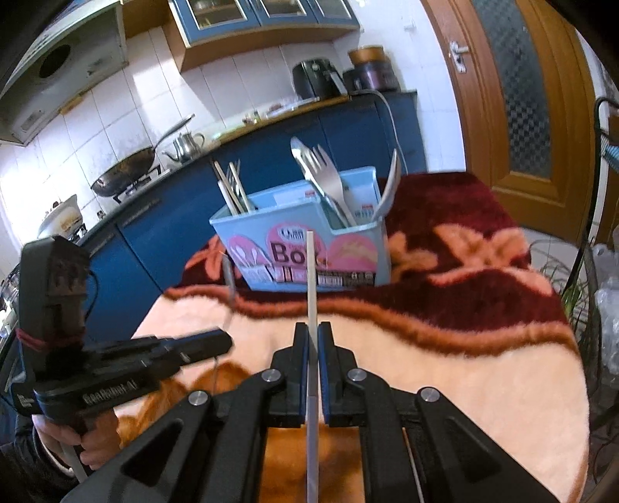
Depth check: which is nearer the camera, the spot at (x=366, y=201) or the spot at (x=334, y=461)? spot at (x=334, y=461)
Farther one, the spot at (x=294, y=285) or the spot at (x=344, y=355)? spot at (x=294, y=285)
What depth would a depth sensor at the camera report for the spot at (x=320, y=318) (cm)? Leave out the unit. 22.6
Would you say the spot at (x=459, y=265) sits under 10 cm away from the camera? No
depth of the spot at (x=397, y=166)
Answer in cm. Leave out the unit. 18.9
